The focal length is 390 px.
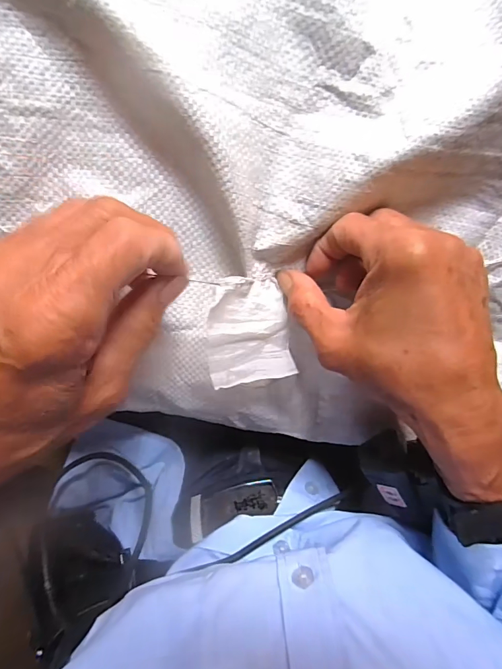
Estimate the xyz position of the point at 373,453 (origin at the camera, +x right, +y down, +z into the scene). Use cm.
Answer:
(8.1, 7.9, 26.1)

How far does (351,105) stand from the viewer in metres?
0.219

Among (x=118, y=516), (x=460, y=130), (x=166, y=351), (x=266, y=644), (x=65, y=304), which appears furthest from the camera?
(x=118, y=516)

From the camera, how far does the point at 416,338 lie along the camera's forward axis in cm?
19.1

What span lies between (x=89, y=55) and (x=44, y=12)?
0.076 feet

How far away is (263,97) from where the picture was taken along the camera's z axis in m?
0.215

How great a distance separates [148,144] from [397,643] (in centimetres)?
28.8

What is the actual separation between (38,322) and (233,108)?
149mm

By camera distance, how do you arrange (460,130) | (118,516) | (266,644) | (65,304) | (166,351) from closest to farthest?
1. (65,304)
2. (266,644)
3. (460,130)
4. (166,351)
5. (118,516)

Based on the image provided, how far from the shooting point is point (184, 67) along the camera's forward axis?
19.3 cm

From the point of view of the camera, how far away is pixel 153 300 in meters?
0.183

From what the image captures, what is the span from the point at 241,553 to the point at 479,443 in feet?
0.570

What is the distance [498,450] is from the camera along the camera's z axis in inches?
8.16

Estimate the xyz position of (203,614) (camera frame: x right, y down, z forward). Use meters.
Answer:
(-0.025, 0.146, 0.205)

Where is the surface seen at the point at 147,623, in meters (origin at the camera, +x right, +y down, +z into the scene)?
(-0.055, 0.155, 0.210)

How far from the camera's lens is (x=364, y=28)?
0.203 metres

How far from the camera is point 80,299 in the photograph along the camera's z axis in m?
0.143

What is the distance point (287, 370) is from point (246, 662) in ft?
0.487

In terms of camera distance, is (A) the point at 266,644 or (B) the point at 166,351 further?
(B) the point at 166,351

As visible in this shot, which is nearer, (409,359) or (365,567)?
(409,359)

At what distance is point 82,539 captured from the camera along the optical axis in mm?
344

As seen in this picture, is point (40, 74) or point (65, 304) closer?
point (65, 304)

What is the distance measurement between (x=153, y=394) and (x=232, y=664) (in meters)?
0.155
